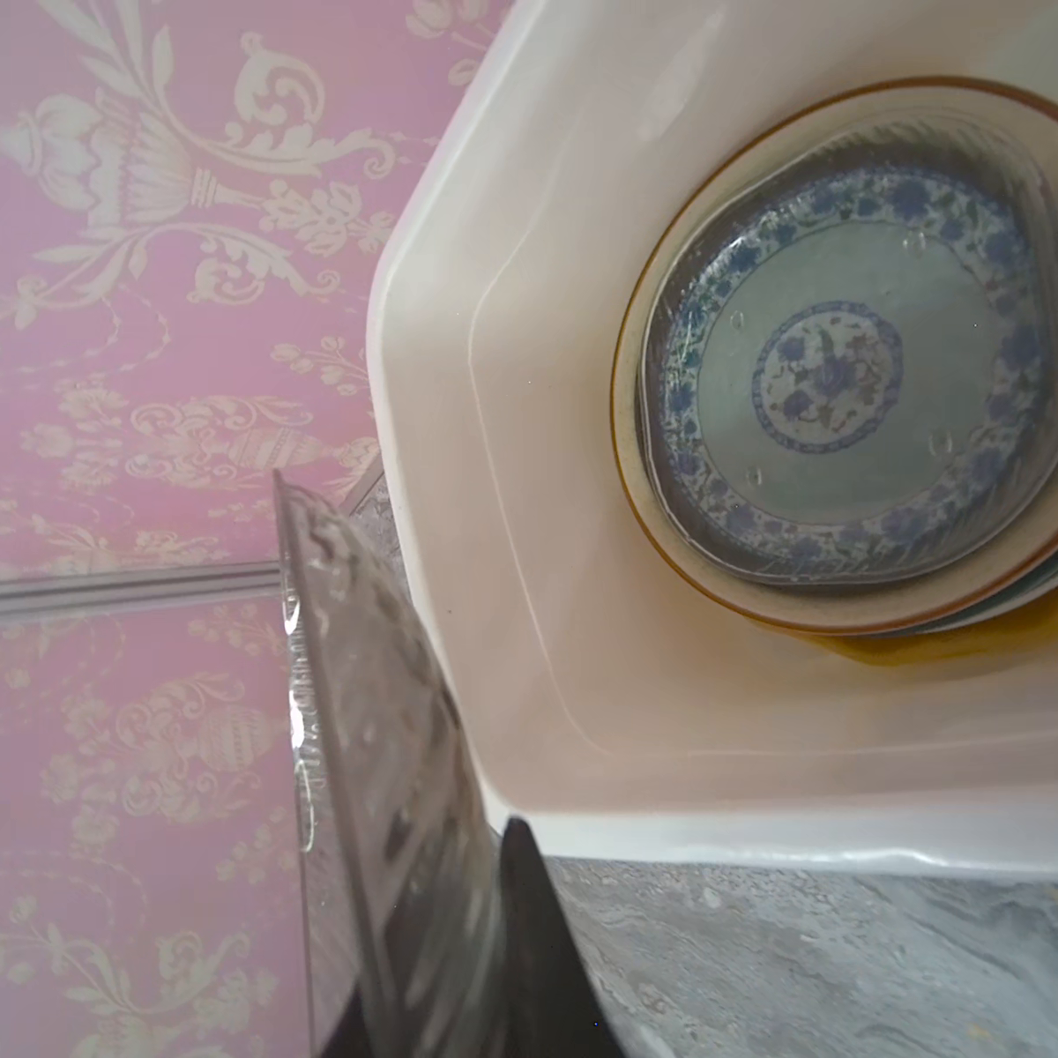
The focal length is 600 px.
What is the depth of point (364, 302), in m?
0.47
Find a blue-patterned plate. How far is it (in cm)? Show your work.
Location: (859, 398)
Endpoints: (843, 151), (872, 583)
Span in pixels = sqrt((872 - 843)**2 + (583 - 151)**2) = 433 px
Real span ~ 14.5 cm
Depth = focal length * real span / span in pixels = 600 * 14.5 / 433 = 20.1 cm
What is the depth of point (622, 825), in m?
0.16
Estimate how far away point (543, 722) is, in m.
0.23
